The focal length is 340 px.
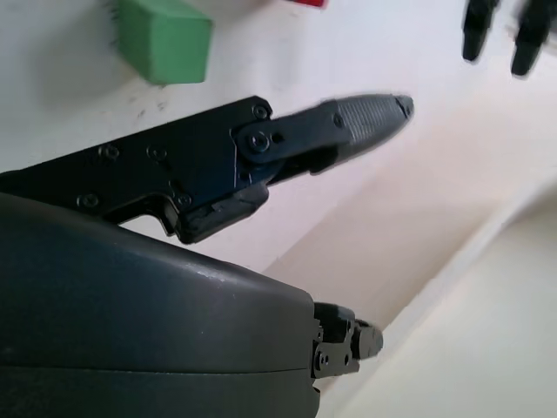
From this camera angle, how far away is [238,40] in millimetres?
322

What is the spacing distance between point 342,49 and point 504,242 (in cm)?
73.8

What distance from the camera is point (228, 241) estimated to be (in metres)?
0.548

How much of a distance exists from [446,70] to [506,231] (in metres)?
0.494

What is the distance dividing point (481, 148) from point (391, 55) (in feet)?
1.855

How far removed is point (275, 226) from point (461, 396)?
1.893 ft

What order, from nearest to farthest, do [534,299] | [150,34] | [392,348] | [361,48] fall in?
[150,34]
[361,48]
[392,348]
[534,299]

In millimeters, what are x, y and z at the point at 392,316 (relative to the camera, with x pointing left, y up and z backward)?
(-250, -248, -795)

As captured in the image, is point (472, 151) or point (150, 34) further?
point (472, 151)

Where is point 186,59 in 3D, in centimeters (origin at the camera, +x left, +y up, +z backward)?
(7.2, 10.9, -24.8)

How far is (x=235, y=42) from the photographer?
12.63 inches

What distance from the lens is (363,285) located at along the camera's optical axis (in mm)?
828

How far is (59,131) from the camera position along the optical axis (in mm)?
268

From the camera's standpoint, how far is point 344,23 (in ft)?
1.283

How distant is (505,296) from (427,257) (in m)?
0.213

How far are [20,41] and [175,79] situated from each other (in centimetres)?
9.5

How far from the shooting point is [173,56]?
0.784ft

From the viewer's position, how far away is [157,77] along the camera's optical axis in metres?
0.242

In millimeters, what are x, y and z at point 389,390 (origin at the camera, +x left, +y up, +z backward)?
(-236, -410, -772)

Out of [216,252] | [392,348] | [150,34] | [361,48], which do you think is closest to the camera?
[150,34]

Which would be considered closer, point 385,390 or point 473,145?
point 385,390

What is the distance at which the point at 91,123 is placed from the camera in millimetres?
281

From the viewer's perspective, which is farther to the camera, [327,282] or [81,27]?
[327,282]
